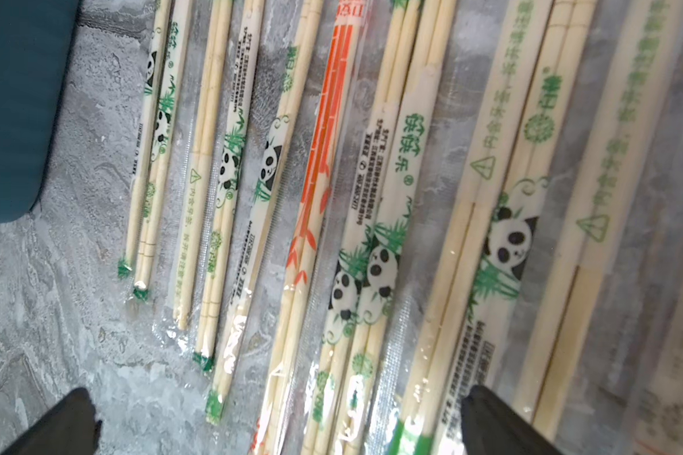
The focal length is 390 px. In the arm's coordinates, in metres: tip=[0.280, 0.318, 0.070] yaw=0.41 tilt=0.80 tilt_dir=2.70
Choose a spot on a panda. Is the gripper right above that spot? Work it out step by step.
Panda: pixel (347, 287)
Spot straight below the gripper: (371, 357)
Error right in the image: about -0.008 m
Error up in the image: about 0.022 m
Image right, in the arm's axes = (cos(yaw), sin(yaw)) = (cos(0.41), sin(0.41)) = (0.917, 0.399)
Image up, in the arm's axes = (-sin(yaw), cos(yaw)) = (-0.399, 0.917)
Move = error right * image right + error up * image up = -0.008 * (0.917, 0.399) + 0.022 * (-0.399, 0.917) = (-0.016, 0.017) m
Goal = tip + move = (0.280, 0.318) + (-0.016, 0.017) = (0.264, 0.335) m
Length of the move = sqrt((-0.016)^2 + 0.017^2) = 0.023 m
Lined up (within 0.02 m)? 0.023 >= 0.02, so no
